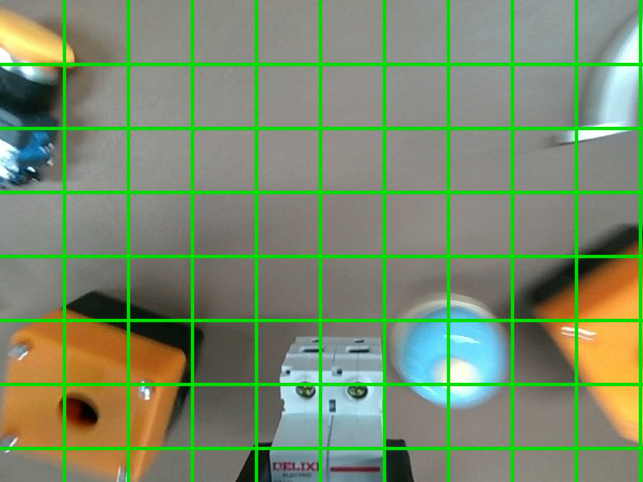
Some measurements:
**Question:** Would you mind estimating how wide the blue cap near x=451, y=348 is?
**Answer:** 74 mm

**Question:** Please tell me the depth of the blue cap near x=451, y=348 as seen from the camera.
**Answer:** 250 mm

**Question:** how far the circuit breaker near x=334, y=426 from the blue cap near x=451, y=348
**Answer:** 112 mm

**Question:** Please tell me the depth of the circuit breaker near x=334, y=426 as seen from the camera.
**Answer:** 156 mm

